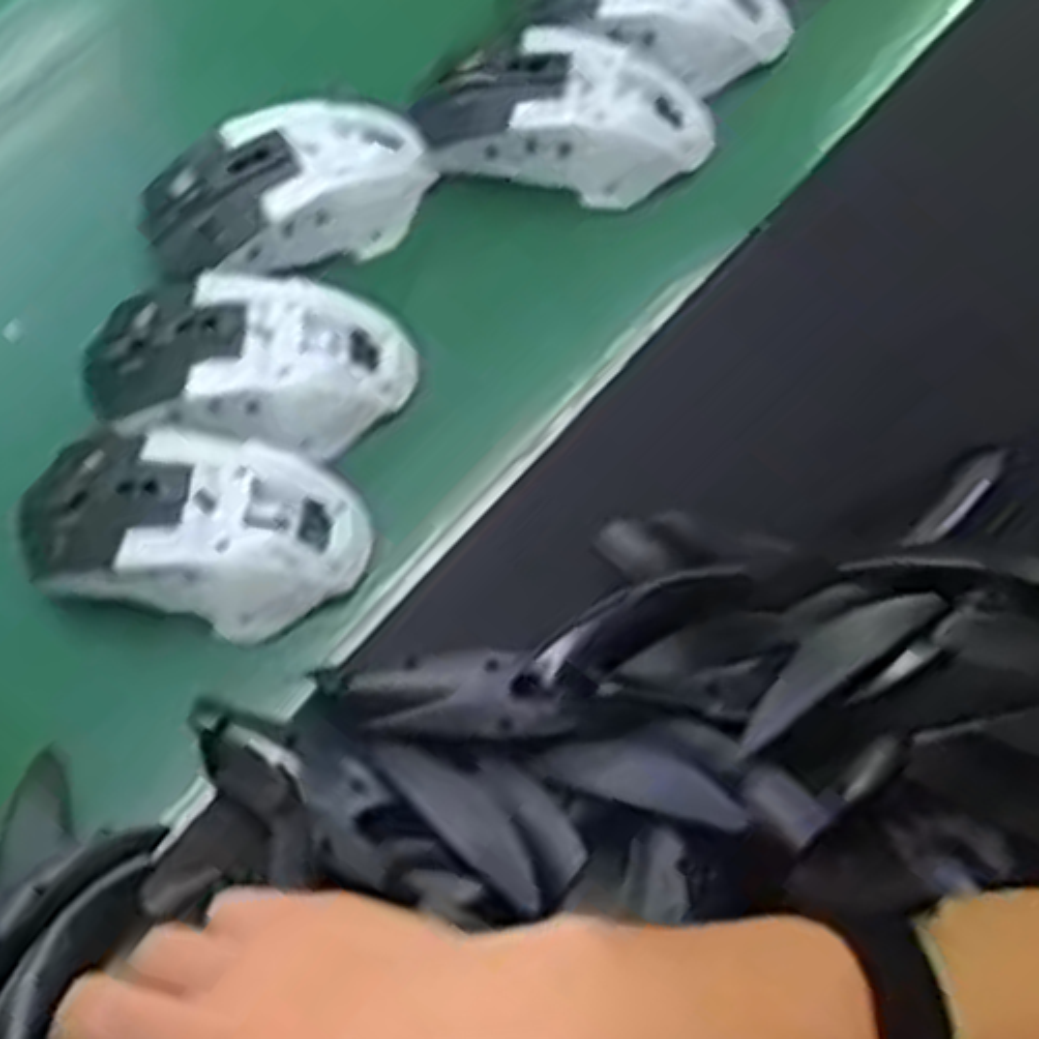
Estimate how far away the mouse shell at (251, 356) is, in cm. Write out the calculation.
Edge pixels: (95, 333), (418, 384)
Physical size: about 11.7 cm
Size in pixels = sqrt((418 - 95)^2 + (384 - 333)^2) = 327 px
Focal length: about 1560 px
Distance = focal length * physical size / size in pixels = 1560 * 11.7 / 327 = 55.8 cm
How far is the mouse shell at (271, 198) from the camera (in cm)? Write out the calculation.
Edge pixels: (141, 214), (439, 174)
Physical size: about 11.4 cm
Size in pixels = sqrt((439 - 141)^2 + (214 - 174)^2) = 301 px
Distance = focal length * physical size / size in pixels = 1560 * 11.4 / 301 = 59.1 cm
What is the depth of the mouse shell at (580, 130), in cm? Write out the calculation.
Edge pixels: (428, 89), (712, 154)
Physical size: about 11.5 cm
Size in pixels = sqrt((712 - 428)^2 + (154 - 89)^2) = 291 px
Distance = focal length * physical size / size in pixels = 1560 * 11.5 / 291 = 61.6 cm
